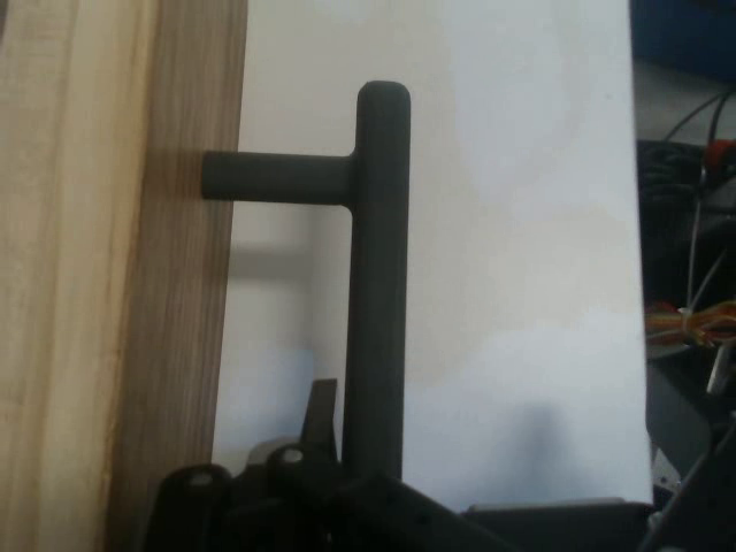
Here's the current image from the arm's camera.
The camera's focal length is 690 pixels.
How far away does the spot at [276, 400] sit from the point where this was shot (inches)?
9.6 inches
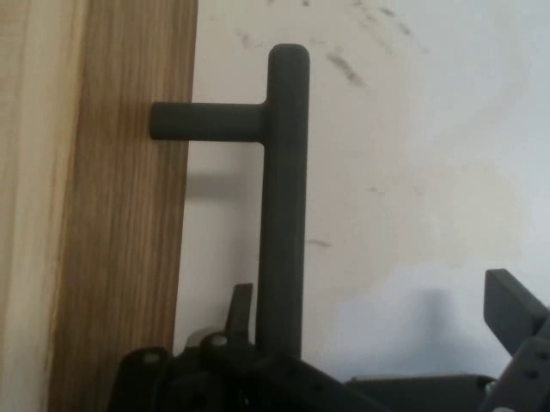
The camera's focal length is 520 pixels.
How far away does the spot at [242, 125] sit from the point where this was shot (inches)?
6.2 inches
